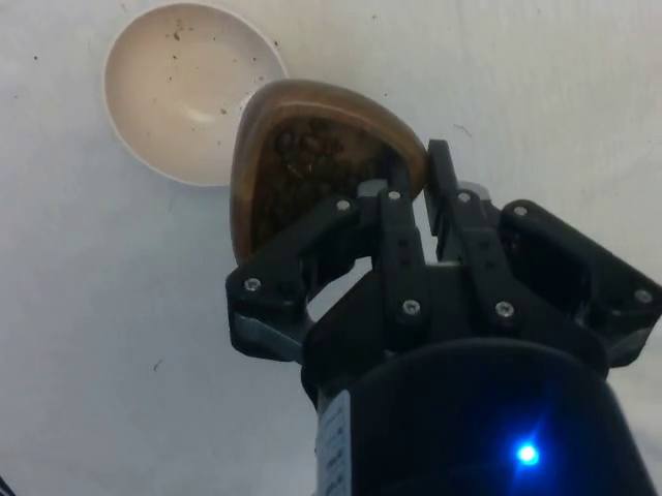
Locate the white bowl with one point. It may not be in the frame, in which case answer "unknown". <186, 88>
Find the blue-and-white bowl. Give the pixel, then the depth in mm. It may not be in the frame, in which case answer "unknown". unknown
